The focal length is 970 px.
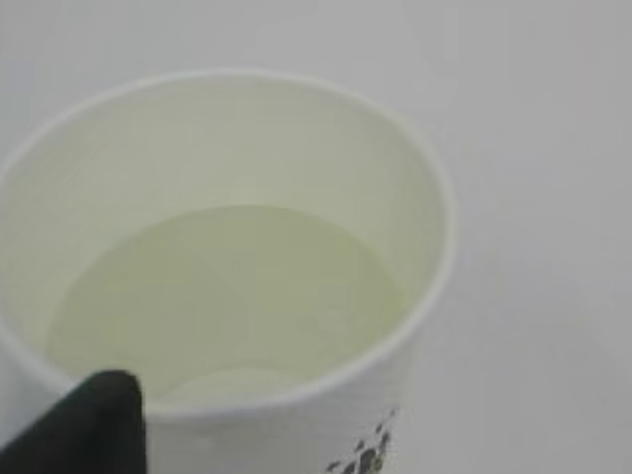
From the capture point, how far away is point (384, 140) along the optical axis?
8.06 inches

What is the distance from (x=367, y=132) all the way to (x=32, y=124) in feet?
0.695

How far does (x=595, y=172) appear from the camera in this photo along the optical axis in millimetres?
358

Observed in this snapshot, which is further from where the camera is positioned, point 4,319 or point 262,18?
point 262,18

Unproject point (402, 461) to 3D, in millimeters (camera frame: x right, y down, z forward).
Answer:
(24, 62, 271)

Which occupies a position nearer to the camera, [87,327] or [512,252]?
[87,327]

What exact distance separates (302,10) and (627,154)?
164mm

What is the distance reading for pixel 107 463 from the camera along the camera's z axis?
108mm

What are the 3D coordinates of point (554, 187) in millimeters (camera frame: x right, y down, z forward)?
(88, -18, 352)

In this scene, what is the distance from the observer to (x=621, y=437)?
0.902 ft

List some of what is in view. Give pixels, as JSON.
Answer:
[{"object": "paper cup", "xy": [215, 347]}]

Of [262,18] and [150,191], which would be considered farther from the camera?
[262,18]

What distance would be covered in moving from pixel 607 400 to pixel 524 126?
13.1 centimetres

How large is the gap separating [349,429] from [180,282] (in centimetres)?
6.8

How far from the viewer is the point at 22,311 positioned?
178 millimetres

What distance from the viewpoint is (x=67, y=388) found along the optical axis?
0.152 meters

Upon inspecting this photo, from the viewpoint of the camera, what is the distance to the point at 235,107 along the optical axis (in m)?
0.212

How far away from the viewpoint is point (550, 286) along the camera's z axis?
31.7cm
